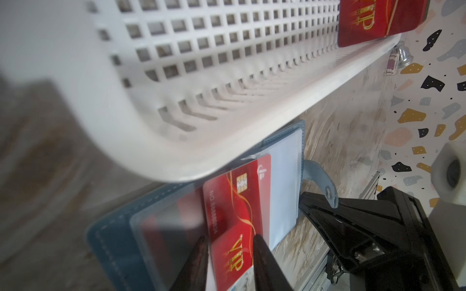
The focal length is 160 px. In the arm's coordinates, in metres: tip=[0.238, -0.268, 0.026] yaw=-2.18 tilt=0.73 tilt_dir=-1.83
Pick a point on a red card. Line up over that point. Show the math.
Red card: at (235, 191)
Where the gripper would land: (220, 239)
Error right in the image ~ 0.011 m
Error up in the image ~ 0.027 m
Image right, in the arm's axes = (cos(yaw), sin(yaw)) = (cos(-2.18), sin(-2.18)) = (-0.572, -0.820)
Image up, in the arm's axes = (-sin(yaw), cos(yaw)) = (0.820, -0.572)
Move = error right * image right + error up * image up = 0.011 * (-0.572, -0.820) + 0.027 * (0.820, -0.572) = (0.016, -0.024) m
Target = tip + move = (0.238, -0.268) + (0.016, -0.024) = (0.254, -0.292) m
Distance to move = sqrt(0.016**2 + (-0.024)**2) = 0.029 m
Lined up to begin with (within 0.02 m)? 0.029 >= 0.02, so no
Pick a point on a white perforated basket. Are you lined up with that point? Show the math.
White perforated basket: at (178, 79)
Where the gripper would land: (220, 239)
Error right in the image ~ -0.018 m
Error up in the image ~ 0.084 m
Image right, in the arm's axes = (cos(yaw), sin(yaw)) = (cos(-2.18), sin(-2.18)) = (-0.572, -0.820)
Image up, in the arm's axes = (-sin(yaw), cos(yaw)) = (0.820, -0.572)
Move = error right * image right + error up * image up = -0.018 * (-0.572, -0.820) + 0.084 * (0.820, -0.572) = (0.079, -0.033) m
Target = tip + move = (0.238, -0.268) + (0.079, -0.033) = (0.317, -0.301) m
Distance to move = sqrt(0.079**2 + (-0.033)**2) = 0.086 m
Lined up (within 0.02 m)? 0.086 >= 0.02, so no
